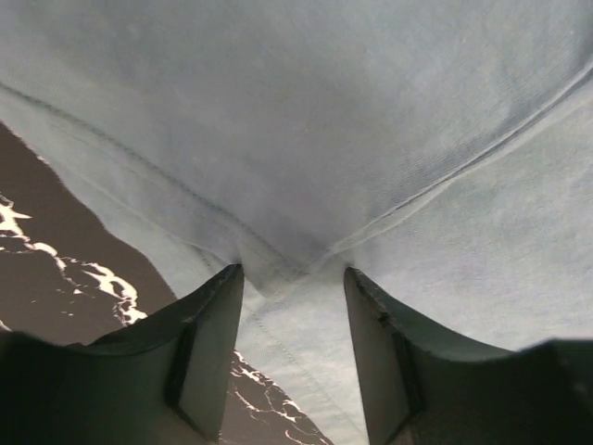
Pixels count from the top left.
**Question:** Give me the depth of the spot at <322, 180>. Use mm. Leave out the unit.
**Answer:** 127

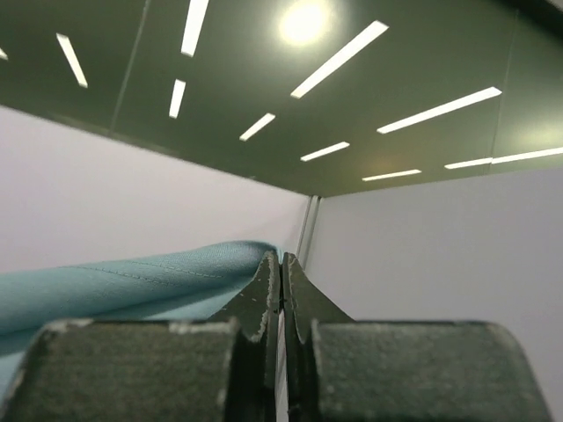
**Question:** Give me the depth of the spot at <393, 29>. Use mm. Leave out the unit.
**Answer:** 1307

